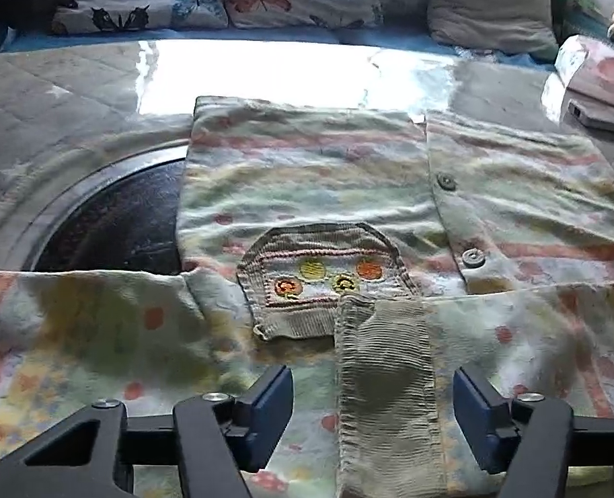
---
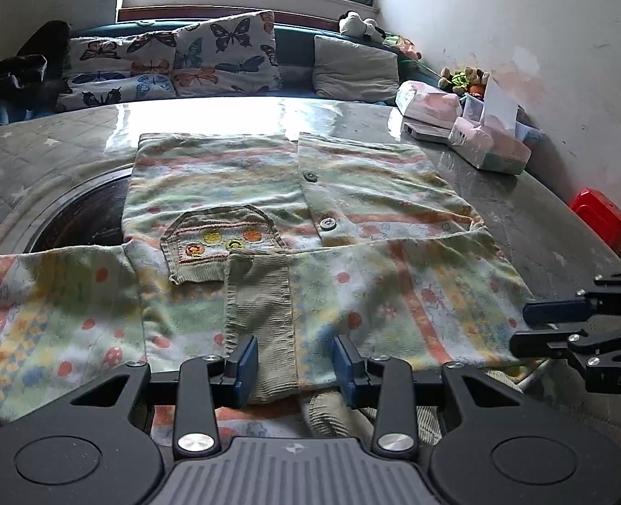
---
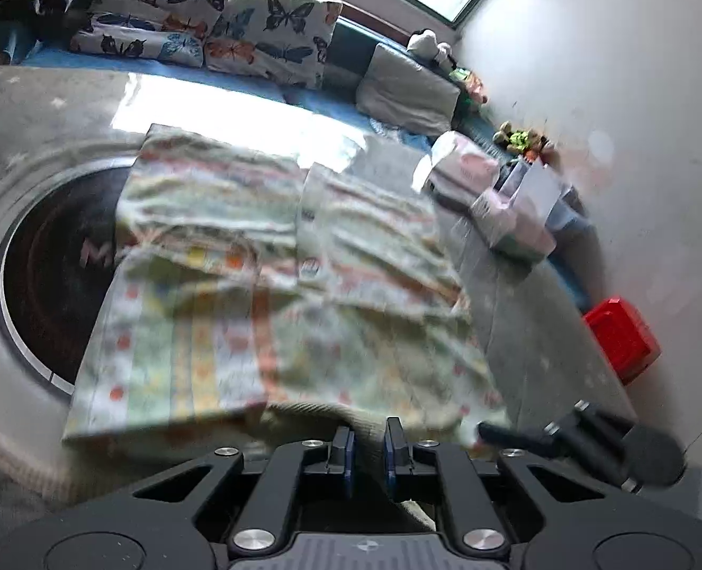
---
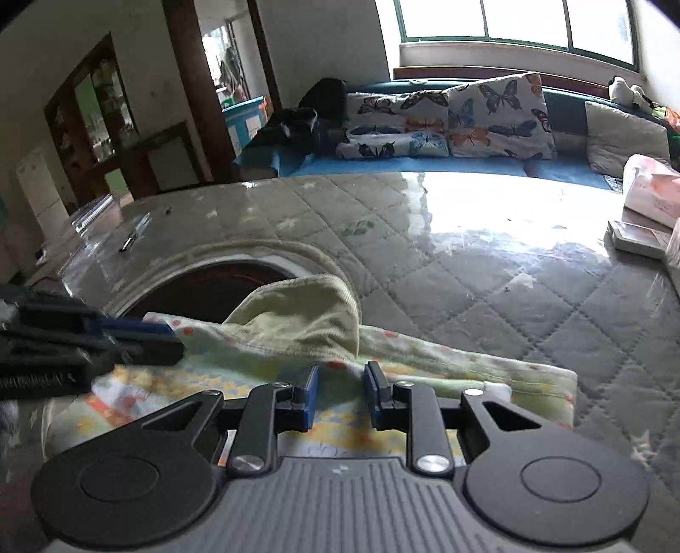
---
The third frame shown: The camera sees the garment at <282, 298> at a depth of 25 centimeters.
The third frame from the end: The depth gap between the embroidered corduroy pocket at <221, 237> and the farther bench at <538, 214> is 17 centimeters.
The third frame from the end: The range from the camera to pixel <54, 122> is 35 centimeters.
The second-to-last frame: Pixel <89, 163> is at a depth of 28 centimeters.
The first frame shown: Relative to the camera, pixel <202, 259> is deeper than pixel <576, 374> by 4 centimeters.
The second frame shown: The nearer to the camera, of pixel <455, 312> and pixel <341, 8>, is pixel <455, 312>.
